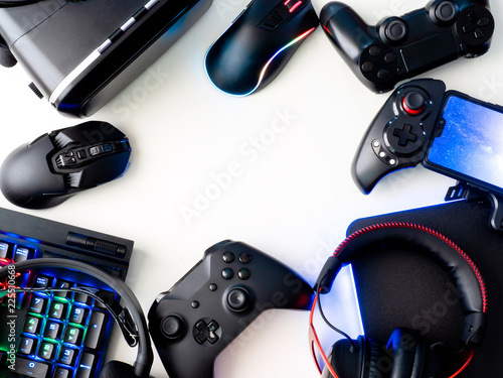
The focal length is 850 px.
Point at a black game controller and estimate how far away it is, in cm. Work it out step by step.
Pixel: (398, 132)
Endpoints: (358, 186), (438, 81)
Size in pixels = sqrt((438 - 358)^2 + (186 - 81)^2) = 132 px
Real size ≈ 12.6 cm
Distance from the camera = focal length * real size / size in pixels = 850 * 12.6 / 132 = 81.1 cm
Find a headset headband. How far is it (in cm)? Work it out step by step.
Pixel: (431, 251)
Endpoints: (348, 237), (485, 293)
Size in pixels = sqrt((485 - 348)^2 + (293 - 237)^2) = 148 px
Real size ≈ 13.7 cm
Distance from the camera = focal length * real size / size in pixels = 850 * 13.7 / 148 = 78.7 cm
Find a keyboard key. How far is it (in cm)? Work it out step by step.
Pixel: (96, 330)
Endpoints: (91, 348), (101, 312)
Size in pixels = sqrt((101 - 91)^2 + (348 - 312)^2) = 37 px
Real size ≈ 3.4 cm
Distance from the camera = focal length * real size / size in pixels = 850 * 3.4 / 37 = 78.1 cm
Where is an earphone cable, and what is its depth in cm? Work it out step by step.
Pixel: (333, 327)
Endpoints: (316, 287), (355, 351)
Size in pixels = sqrt((355 - 316)^2 + (351 - 287)^2) = 75 px
Real size ≈ 6.8 cm
Distance from the camera = focal length * real size / size in pixels = 850 * 6.8 / 75 = 77.1 cm
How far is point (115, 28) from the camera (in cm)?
75.4
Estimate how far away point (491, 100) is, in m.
0.835
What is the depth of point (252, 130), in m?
0.837
